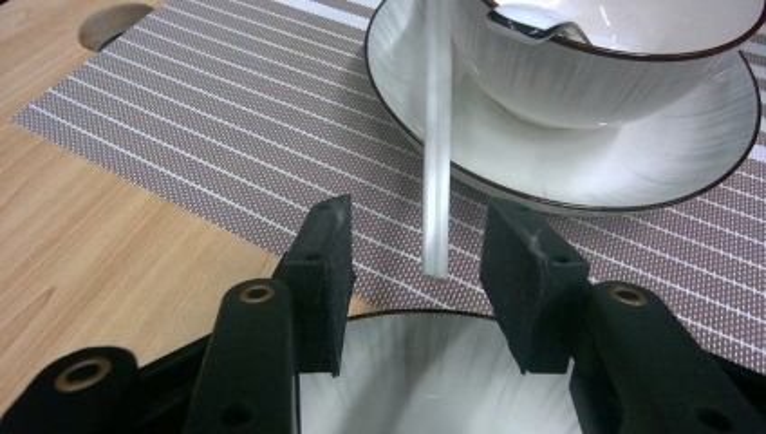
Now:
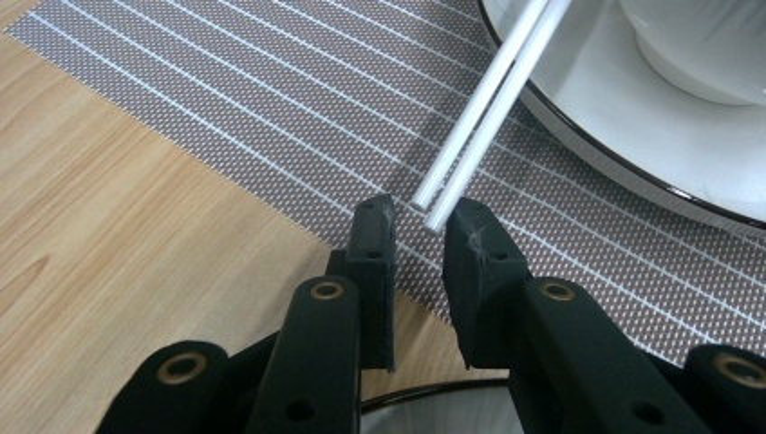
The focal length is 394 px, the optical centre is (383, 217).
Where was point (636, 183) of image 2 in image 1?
[479, 187]
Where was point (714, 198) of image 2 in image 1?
[549, 194]
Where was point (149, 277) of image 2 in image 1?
[136, 294]
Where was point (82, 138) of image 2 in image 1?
[78, 196]
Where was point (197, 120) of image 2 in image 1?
[170, 174]
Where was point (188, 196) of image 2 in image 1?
[165, 231]
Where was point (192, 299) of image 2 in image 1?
[171, 306]
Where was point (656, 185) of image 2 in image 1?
[488, 186]
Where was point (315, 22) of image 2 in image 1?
[259, 95]
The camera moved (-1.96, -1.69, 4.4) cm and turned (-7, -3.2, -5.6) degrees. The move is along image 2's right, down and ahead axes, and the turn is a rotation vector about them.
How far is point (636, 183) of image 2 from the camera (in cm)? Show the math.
Same point in image 1: (479, 187)
Lens distortion: small
With the camera's turn undone = (479, 187) rotated by (7, 3.2, 5.6) degrees = (509, 148)
Disparity in x = 509 - 636 = -127 px
Pixels from centre = 509 - 383 = 126 px
Depth = (focal length · move right - pixels from centre · move ahead) / disparity = (394 · (-1.96) - 126 · 4.4) / (-127) = (-772.24 - 554.4) / (-127) = -1326.64 / (-127) = 10.4 cm
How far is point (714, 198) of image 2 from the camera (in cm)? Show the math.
Same point in image 1: (549, 194)
Lens distortion: small
With the camera's turn undone = (549, 194) rotated by (7, 3.2, 5.6) degrees = (582, 162)
Disparity in x = 582 - 714 = -132 px
Pixels from centre = 582 - 383 = 199 px
Depth = (focal length · move right - pixels from centre · move ahead) / disparity = (394 · (-1.96) - 199 · 4.4) / (-132) = (-772.24 - 875.6) / (-132) = -1647.84 / (-132) = 12.5 cm
